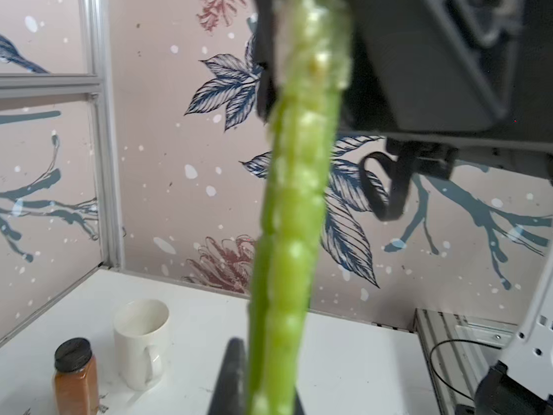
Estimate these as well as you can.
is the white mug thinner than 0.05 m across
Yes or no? No.
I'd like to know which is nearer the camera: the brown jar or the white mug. The brown jar.
